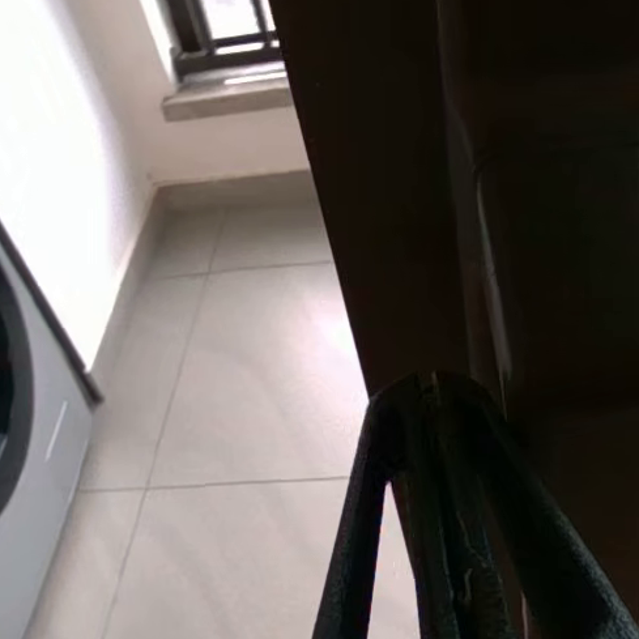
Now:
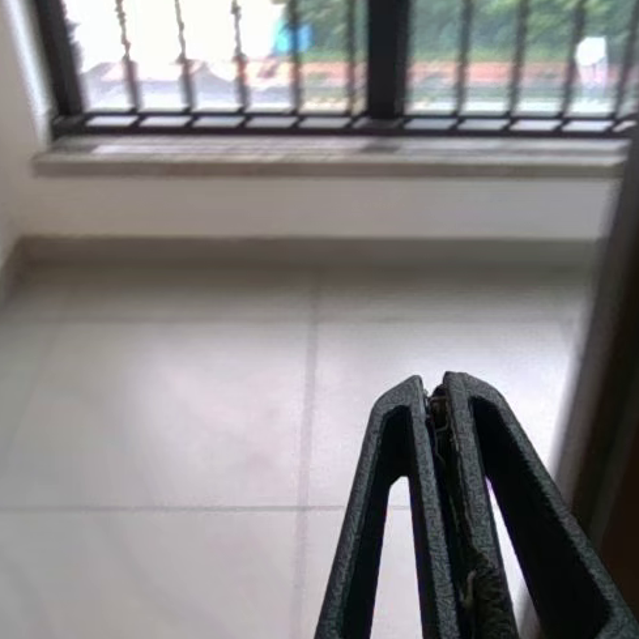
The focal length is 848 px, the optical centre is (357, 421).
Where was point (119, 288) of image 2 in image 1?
[264, 232]
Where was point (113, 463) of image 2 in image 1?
[274, 430]
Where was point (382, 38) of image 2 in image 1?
out of view
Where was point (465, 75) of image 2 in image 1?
out of view
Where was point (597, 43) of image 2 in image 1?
out of view
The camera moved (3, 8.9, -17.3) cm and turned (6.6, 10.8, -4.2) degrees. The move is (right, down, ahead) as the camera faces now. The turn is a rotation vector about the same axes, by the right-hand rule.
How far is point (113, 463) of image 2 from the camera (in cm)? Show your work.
In image 1: (274, 430)
Lens distortion: small
With the camera's turn undone = (274, 430) rotated by (-6.6, -10.8, 4.2) degrees = (102, 518)
Shift in y = 518 - 463 = 55 px
Pixels from centre = 518 - 421 = 97 px
Depth = (focal length × move down - pixels from centre × move ahead) / shift = (848 × 8.9 - 97 × (-17.3)) / 55 = (7547.2 - (-1678.1)) / 55 = 9225.3 / 55 = 167.7 cm
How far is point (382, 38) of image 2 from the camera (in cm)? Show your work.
In image 1: out of view, so can't triangulate
Estimated depth ≈ 194.7 cm
